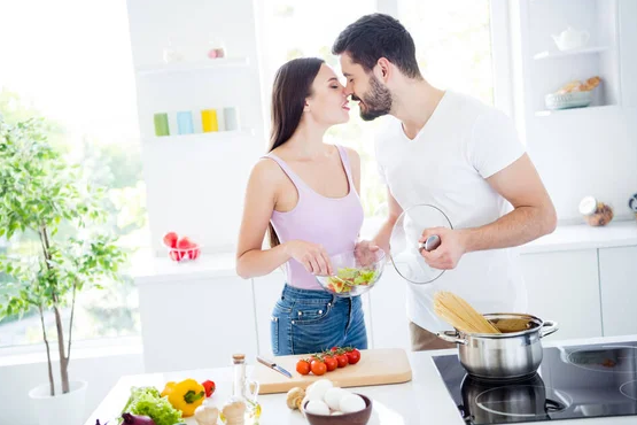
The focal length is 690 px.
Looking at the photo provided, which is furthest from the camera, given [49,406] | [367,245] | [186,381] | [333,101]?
[49,406]

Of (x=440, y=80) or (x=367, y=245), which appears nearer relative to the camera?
(x=367, y=245)

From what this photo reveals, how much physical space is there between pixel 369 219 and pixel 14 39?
2.31 meters

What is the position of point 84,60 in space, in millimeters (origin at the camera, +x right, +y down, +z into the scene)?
(-1368, -889, 4063)

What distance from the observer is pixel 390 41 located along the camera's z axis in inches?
85.0

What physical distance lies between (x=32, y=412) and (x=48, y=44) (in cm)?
210

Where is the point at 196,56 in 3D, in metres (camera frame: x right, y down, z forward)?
(-0.68, -0.86, 3.85)

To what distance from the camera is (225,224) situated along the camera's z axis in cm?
393

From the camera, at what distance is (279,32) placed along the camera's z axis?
393 centimetres

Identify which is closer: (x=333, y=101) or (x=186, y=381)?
(x=186, y=381)

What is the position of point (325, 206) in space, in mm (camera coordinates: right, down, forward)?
(22, -20, 2232)

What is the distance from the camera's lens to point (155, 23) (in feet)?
12.5

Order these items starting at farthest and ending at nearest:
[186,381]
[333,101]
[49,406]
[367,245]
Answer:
[49,406] > [333,101] > [367,245] > [186,381]

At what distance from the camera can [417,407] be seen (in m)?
1.51

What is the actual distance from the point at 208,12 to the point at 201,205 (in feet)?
3.50

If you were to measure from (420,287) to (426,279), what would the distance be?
1.35ft

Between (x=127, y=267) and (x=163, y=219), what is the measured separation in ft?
1.39

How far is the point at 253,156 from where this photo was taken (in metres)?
3.91

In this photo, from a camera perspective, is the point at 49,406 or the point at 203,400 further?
the point at 49,406

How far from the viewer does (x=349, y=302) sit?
2.18 meters

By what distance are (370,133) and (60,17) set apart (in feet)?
6.31

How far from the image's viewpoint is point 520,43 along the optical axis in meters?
3.76

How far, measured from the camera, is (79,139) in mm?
4116
